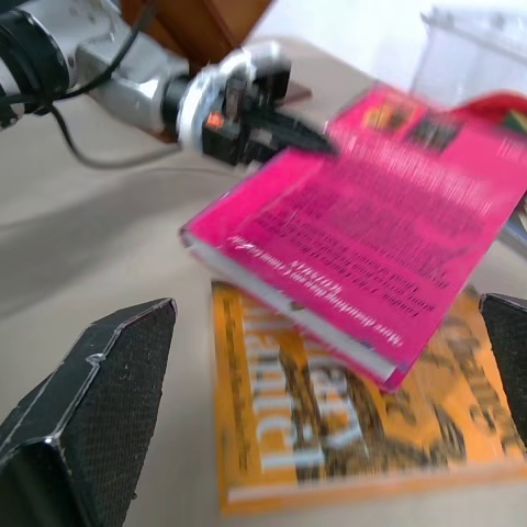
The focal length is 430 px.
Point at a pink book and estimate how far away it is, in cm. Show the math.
Location: (361, 242)
Endpoints: (290, 151), (469, 273)
Span in pixels = √((469 − 290)² + (273 − 151)²) = 217 px
True span ≈ 15.0 cm
Distance = focal length × true span / span in pixels = 430 × 15.0 / 217 = 29.7 cm
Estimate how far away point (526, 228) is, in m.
0.465
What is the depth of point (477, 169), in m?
0.312
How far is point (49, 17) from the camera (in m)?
0.289
